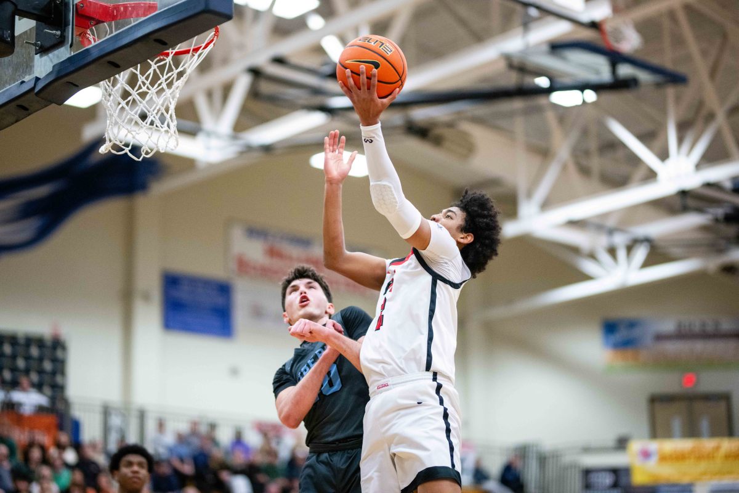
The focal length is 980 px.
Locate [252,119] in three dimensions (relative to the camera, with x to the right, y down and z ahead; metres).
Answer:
(-2.52, -2.72, 21.11)

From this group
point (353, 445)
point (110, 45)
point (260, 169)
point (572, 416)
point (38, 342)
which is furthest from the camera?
point (572, 416)

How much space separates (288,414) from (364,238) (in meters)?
18.7

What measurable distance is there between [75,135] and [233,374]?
603 centimetres

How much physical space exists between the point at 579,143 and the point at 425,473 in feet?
67.4

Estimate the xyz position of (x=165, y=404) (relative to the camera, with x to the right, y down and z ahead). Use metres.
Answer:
(-4.07, 3.15, 19.56)

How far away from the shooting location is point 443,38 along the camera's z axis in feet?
64.9

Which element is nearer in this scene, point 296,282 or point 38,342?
point 296,282

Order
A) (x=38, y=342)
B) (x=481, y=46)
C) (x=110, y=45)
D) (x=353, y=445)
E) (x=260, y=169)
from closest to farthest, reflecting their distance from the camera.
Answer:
(x=110, y=45) → (x=353, y=445) → (x=481, y=46) → (x=38, y=342) → (x=260, y=169)

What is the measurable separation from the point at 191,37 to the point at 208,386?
56.1 feet

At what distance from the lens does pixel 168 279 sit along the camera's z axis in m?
20.1

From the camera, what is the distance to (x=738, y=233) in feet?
75.4

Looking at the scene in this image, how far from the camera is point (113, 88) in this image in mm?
5324

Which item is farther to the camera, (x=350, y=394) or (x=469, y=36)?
(x=469, y=36)

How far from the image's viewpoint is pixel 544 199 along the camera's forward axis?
76.5 ft

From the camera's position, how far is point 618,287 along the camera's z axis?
22.8m

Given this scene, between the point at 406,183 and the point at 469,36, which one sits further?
the point at 406,183

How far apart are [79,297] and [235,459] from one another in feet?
15.5

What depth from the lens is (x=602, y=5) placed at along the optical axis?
494 inches

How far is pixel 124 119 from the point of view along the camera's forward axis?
17.4ft

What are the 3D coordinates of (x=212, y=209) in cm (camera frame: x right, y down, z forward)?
(-338, -79, 2116)

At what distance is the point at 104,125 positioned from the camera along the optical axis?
16172 millimetres

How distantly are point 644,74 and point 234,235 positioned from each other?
35.0 feet
